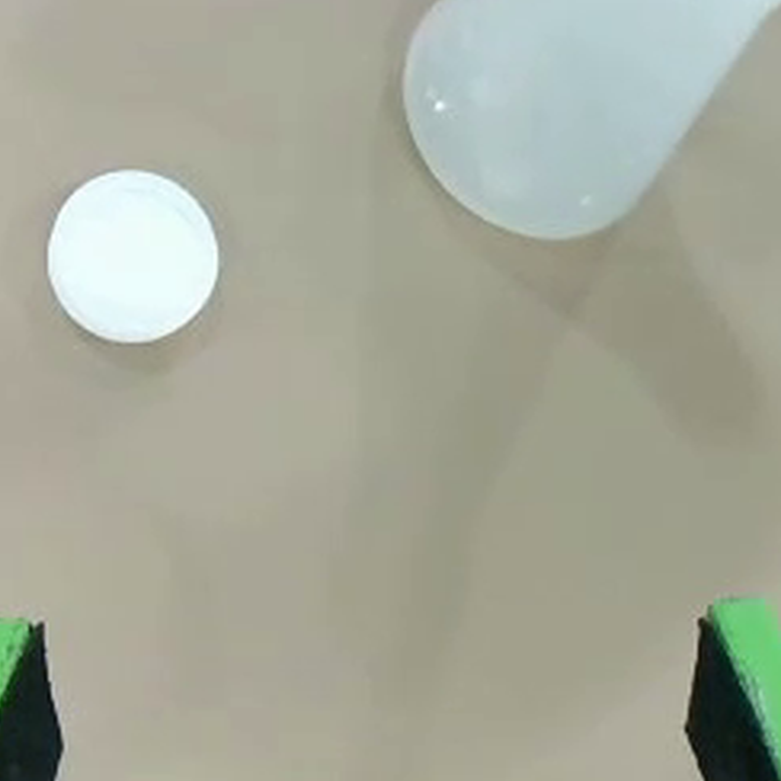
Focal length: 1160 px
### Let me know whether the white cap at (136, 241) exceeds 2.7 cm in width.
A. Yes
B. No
A.

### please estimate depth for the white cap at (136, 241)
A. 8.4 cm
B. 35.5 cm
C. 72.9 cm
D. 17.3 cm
B.

